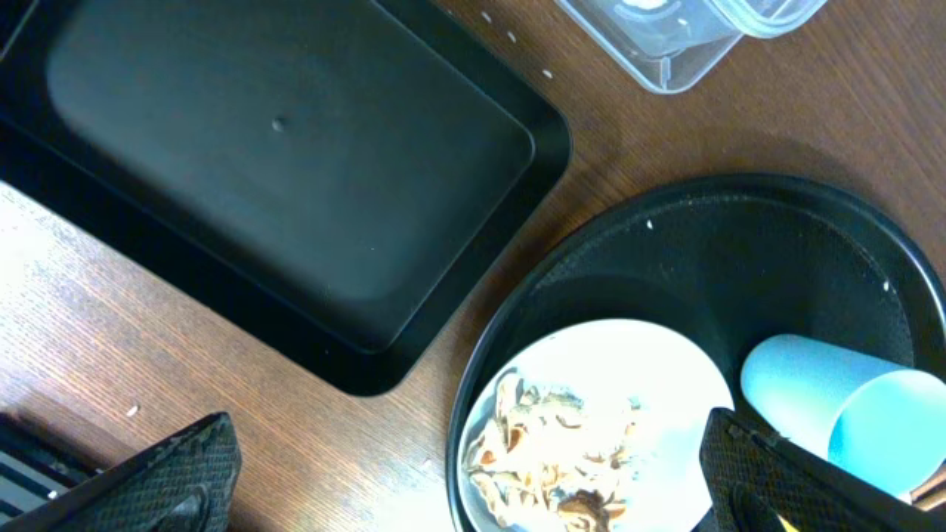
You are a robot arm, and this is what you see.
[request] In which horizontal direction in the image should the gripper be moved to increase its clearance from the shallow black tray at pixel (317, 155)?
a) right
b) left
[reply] a)
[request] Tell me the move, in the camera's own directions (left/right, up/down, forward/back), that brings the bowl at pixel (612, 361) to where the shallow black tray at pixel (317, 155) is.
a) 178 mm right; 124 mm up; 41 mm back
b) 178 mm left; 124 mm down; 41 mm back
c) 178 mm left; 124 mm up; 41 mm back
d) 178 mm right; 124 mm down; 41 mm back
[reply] c)
